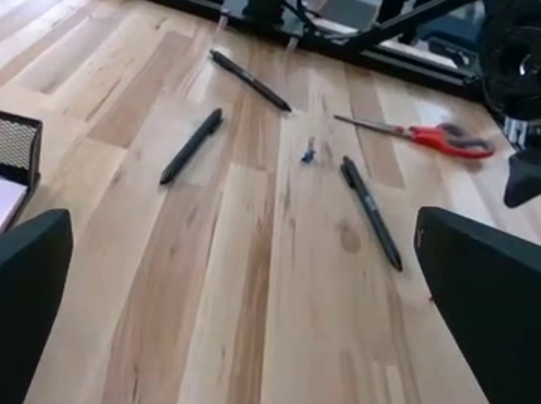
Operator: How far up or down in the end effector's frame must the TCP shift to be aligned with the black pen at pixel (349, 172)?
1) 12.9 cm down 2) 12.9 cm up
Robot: 1
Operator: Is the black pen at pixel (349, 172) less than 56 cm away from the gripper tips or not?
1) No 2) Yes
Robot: 2
